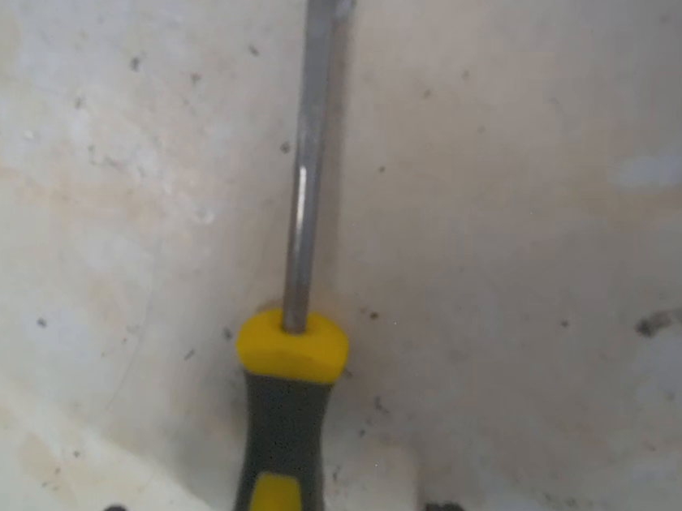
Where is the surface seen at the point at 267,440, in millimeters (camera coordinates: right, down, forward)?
(-12, 27, 91)

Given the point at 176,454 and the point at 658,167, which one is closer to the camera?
the point at 658,167

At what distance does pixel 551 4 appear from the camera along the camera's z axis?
6.9 centimetres

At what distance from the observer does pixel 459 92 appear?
7.4cm

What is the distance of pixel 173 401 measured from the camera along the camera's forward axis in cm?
10.0

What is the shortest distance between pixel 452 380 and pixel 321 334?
2.3 centimetres

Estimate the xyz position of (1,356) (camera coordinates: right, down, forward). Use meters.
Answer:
(-0.064, 0.018, 0.099)

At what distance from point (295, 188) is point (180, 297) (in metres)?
0.027

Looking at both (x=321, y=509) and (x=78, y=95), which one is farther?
(x=321, y=509)

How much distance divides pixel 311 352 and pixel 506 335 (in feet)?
0.099

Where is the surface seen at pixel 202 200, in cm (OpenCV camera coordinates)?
(-2.2, -0.8, 8.3)

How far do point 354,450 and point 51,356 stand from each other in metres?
0.057

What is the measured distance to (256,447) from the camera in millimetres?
92

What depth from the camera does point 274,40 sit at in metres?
0.072

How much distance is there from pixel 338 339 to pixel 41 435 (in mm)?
65

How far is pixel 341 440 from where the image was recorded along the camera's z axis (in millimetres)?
100

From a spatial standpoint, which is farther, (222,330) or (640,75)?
(222,330)

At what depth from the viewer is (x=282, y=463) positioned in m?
0.092

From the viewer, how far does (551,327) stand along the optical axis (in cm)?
8.8

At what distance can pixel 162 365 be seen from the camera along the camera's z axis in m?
0.097

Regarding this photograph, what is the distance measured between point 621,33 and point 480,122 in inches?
0.75
